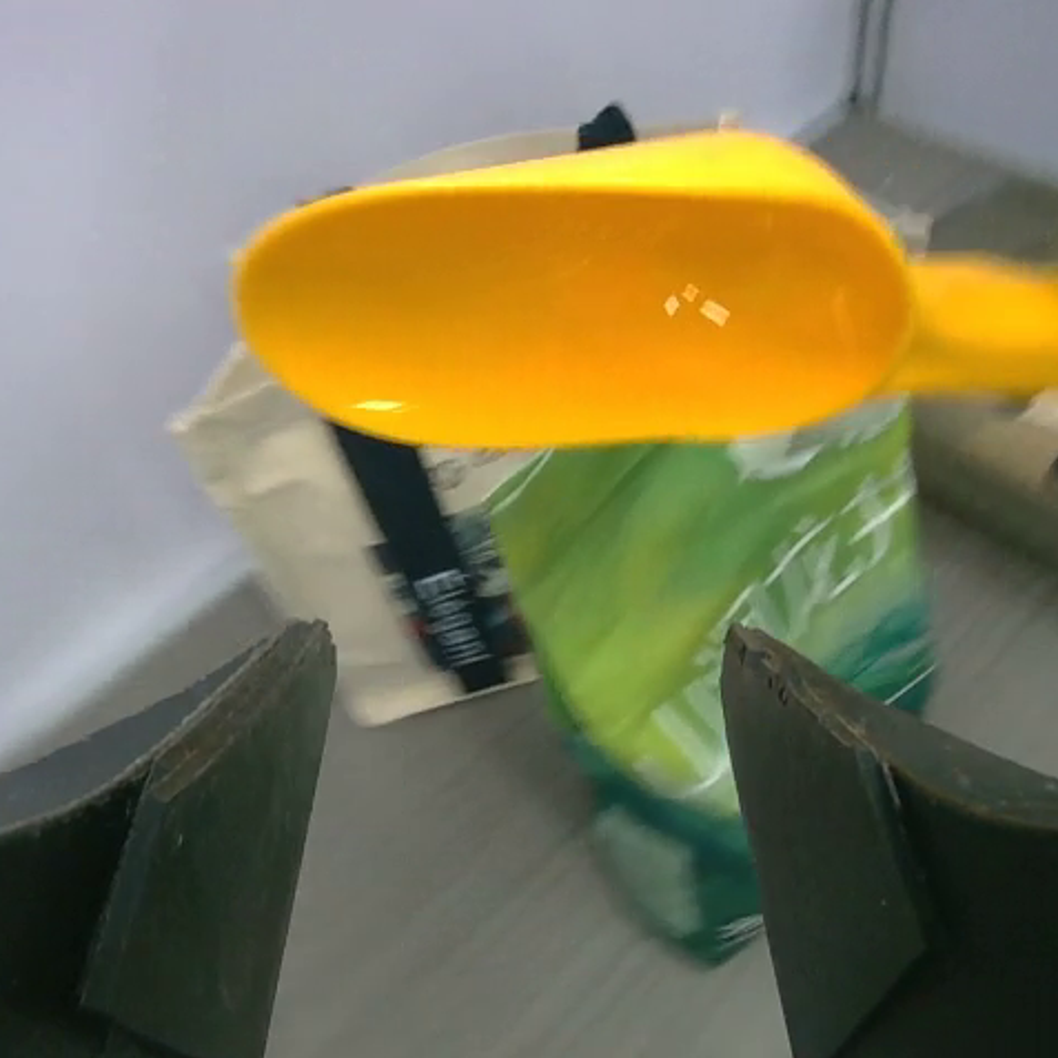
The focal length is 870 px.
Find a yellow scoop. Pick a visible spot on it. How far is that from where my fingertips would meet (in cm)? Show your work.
Where the fingertips would meet: at (526, 643), depth: about 14.9 cm
Yellow scoop: at (699, 287), depth: about 16.0 cm
Forward = object depth - fingertip depth = 16.0 - 14.9 = 1.1 cm
Right of the fingertips: about 3.2 cm
Down from the fingertips: about -6.4 cm
Distance = sqrt(forward^2 + right^2 + down^2) = sqrt(1.1^2 + 3.2^2 + (-6.4)^2) = 7.2 cm
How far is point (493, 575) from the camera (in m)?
0.48
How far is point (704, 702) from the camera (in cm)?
33.0
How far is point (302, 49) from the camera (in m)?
0.51
